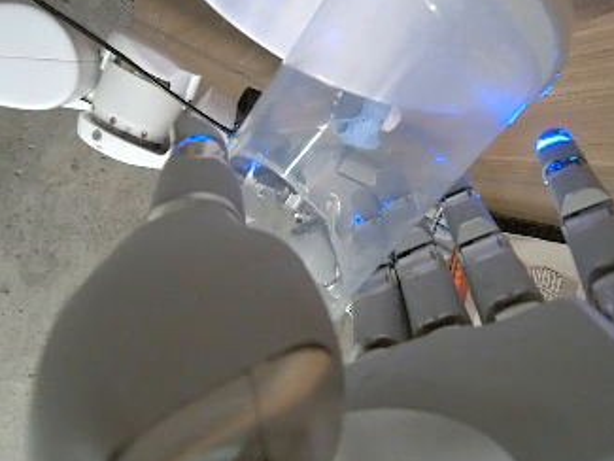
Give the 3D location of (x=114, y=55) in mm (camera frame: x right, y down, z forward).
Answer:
(-163, -137, 367)

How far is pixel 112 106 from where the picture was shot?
0.385 meters

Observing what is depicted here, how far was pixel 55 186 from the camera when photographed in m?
0.704

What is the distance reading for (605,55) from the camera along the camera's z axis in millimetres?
211

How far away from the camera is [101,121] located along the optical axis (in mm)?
391

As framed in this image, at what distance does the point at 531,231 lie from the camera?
0.737 m

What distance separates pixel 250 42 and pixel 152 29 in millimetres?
164

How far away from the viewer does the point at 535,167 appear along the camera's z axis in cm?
44.0

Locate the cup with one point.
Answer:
[369, 70]

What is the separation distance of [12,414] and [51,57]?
0.640m

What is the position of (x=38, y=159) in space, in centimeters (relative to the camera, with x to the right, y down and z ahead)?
(-42.1, -10.3, 69.0)

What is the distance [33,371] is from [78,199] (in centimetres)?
27.7

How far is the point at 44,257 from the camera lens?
0.716m

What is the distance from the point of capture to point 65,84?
0.349 m

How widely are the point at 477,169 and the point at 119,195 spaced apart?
0.582 m
